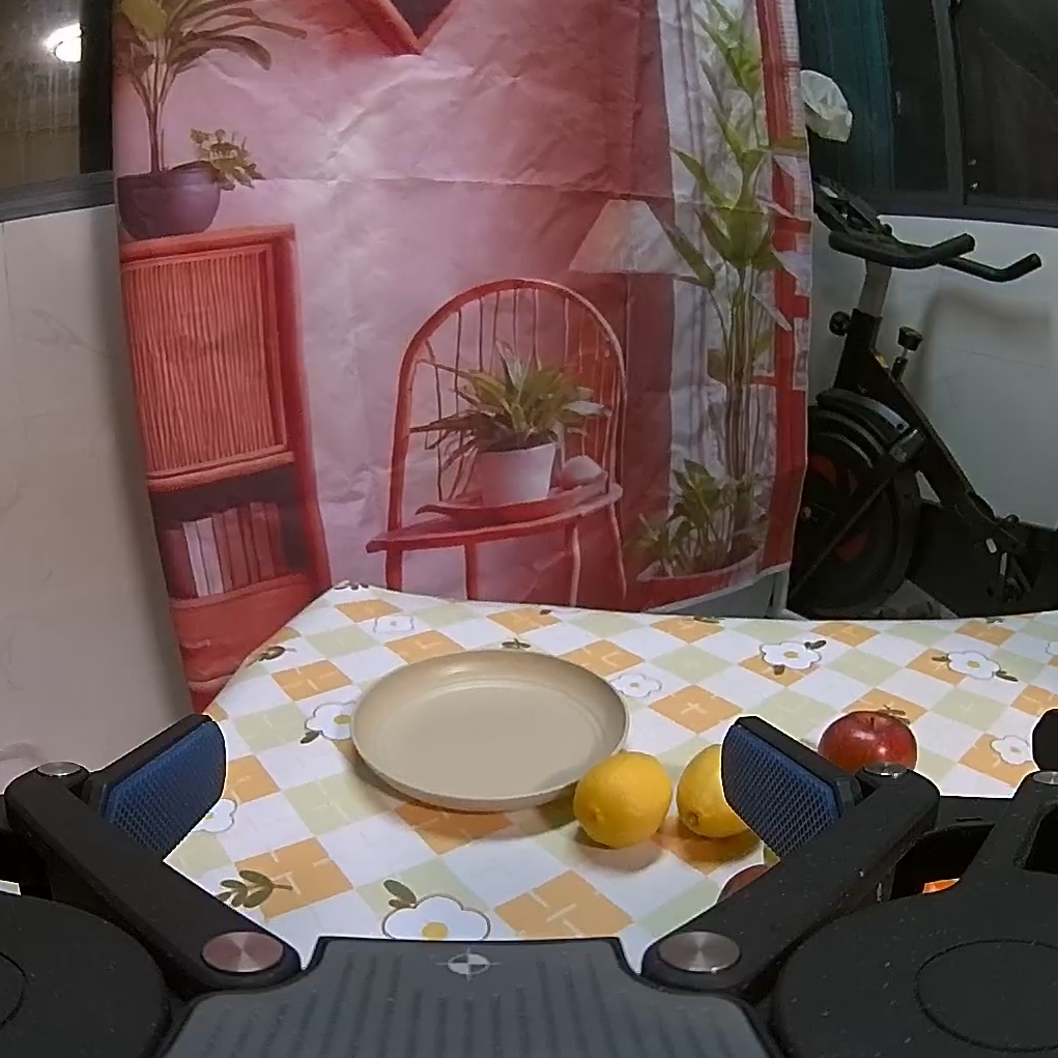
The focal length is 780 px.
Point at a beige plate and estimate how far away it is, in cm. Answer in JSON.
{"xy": [477, 731], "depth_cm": 56.2}
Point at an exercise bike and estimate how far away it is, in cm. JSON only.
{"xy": [868, 535], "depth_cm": 150.1}
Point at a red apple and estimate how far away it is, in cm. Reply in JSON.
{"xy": [857, 740], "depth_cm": 43.6}
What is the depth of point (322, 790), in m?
0.506
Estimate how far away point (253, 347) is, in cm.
90.8
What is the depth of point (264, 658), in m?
0.690
